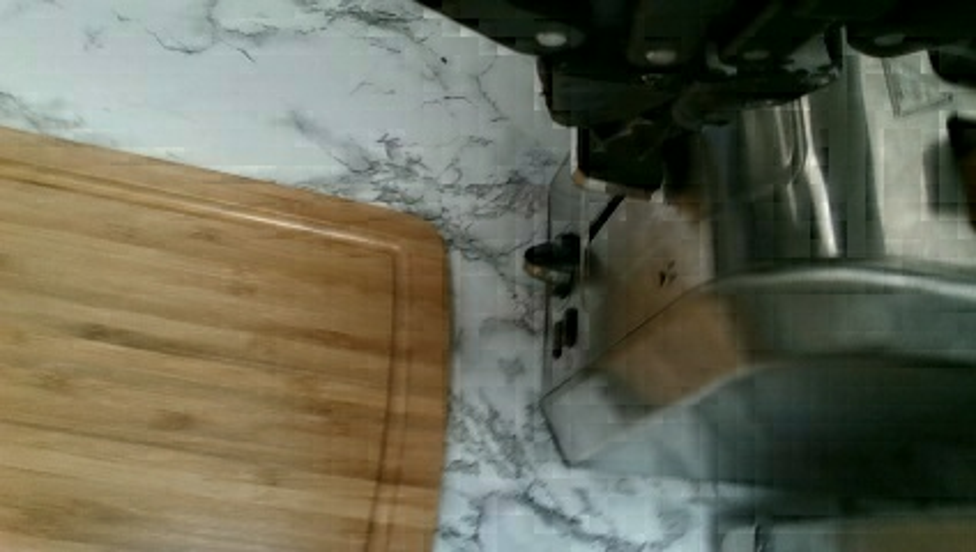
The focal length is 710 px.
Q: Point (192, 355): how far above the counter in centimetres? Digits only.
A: 2.0
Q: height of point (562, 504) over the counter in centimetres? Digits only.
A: 0.0
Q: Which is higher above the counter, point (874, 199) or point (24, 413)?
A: point (874, 199)
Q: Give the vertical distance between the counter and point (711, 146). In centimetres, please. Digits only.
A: 16.9
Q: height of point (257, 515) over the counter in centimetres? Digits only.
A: 2.0
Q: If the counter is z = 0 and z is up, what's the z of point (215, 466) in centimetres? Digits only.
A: 2.0
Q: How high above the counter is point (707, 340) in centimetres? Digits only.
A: 15.0
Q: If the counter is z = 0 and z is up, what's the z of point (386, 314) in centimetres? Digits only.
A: 1.8
